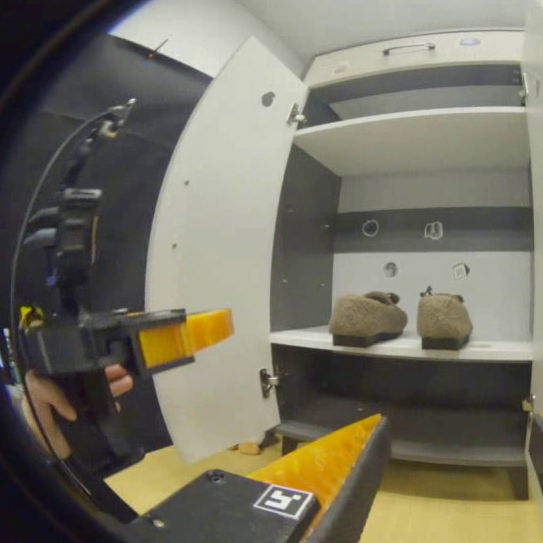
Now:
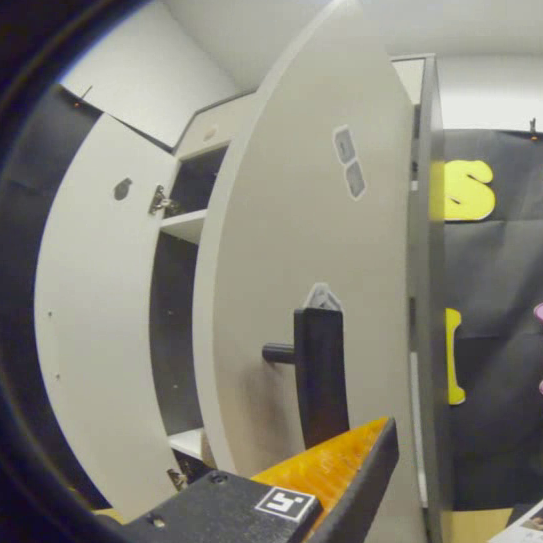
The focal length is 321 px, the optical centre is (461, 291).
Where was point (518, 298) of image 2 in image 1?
out of view
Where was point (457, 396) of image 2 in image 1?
hidden
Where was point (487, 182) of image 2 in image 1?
out of view
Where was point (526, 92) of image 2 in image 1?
out of view
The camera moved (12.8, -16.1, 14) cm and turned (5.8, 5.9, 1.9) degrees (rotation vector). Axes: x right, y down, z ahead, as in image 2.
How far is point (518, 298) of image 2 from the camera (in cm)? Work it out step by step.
In image 1: out of view, so can't triangulate
Depth ≈ 84.9 cm
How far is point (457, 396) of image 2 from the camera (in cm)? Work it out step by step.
In image 1: hidden, so can't triangulate
Depth ≈ 81.5 cm
